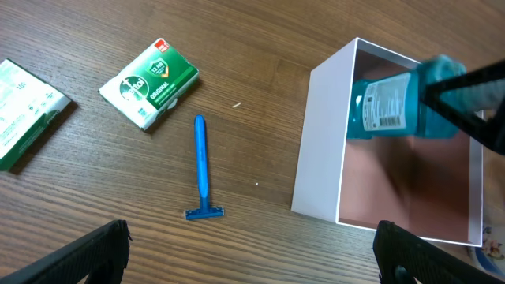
Find the true width of the green box at (151, 83). I need it in cm. about 5.8 cm
How long is the green box at (151, 83) at its longest point? I need it in cm. about 8.5 cm
I'd like to know the distance between the blue razor at (207, 211) and the green box at (151, 83). I need it in cm. about 14.7 cm
